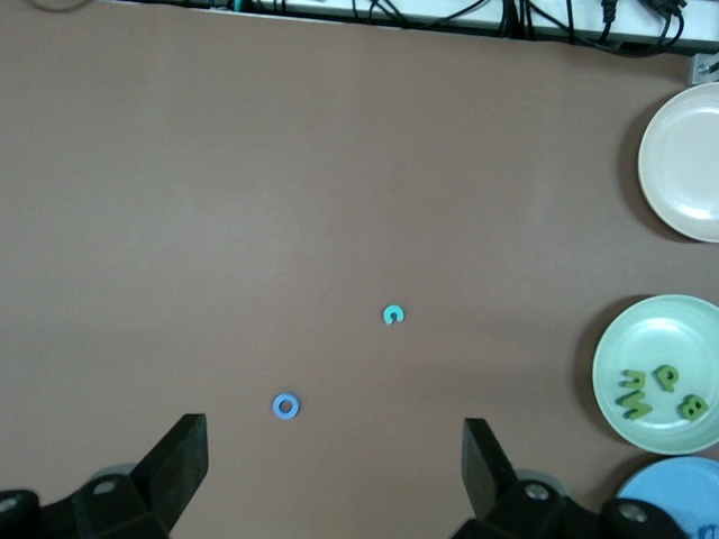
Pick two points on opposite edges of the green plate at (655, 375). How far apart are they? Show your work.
True size ≈ 19.5 cm
Opposite edges: (656, 297), (656, 451)
Size in the image = 451 − 297 = 154 px
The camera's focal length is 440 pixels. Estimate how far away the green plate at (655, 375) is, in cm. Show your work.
Distance from the camera = focal length × true size / size in the image = 440 × 19.5 / 154 = 55.7 cm
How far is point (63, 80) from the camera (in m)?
0.573
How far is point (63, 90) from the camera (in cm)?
57.3
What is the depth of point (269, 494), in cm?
56.9
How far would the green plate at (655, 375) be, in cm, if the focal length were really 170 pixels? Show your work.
Distance from the camera = focal length × true size / size in the image = 170 × 19.5 / 154 = 21.5 cm
